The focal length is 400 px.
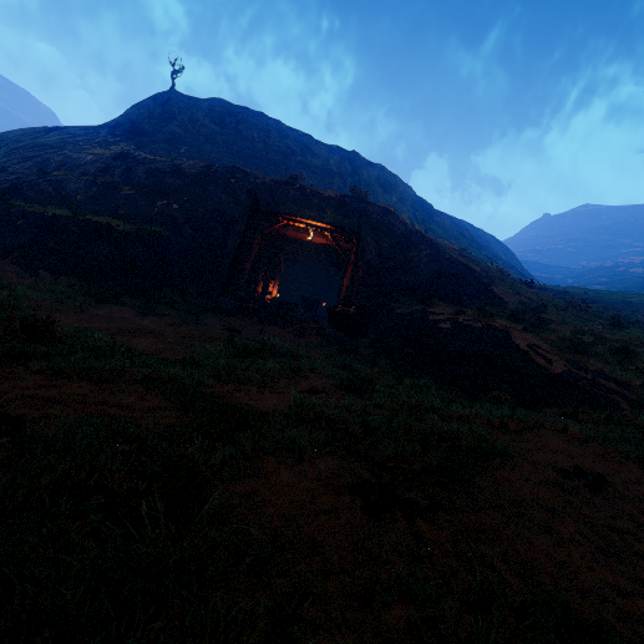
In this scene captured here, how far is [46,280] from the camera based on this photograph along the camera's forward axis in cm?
1243

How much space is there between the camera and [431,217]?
58.9 m

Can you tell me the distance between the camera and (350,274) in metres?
17.2

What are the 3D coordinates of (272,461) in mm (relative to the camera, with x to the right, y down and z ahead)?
(-385, 1107, 3191)

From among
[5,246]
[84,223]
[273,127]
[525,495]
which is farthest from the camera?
[273,127]

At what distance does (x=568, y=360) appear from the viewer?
9.97 meters

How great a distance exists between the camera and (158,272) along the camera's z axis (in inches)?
615

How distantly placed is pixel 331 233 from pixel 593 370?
11262 millimetres

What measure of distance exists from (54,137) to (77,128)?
4917mm

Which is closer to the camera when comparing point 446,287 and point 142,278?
point 142,278

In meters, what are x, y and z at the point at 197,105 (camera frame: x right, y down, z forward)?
(-13.87, -24.40, 46.16)

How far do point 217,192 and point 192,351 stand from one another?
16.6 metres

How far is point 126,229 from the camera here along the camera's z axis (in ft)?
52.7

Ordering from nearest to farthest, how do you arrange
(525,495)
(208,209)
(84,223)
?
(525,495)
(84,223)
(208,209)

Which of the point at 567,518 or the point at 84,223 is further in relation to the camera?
the point at 84,223

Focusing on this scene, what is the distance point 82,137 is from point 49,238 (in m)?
28.3

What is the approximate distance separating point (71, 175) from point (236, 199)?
8931 mm

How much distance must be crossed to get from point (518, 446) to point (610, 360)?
7.78 m

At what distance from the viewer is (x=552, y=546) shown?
283cm

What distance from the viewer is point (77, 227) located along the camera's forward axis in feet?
50.8

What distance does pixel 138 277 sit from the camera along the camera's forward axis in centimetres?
1454

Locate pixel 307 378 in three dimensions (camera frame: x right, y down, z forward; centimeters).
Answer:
(-27, 110, 787)
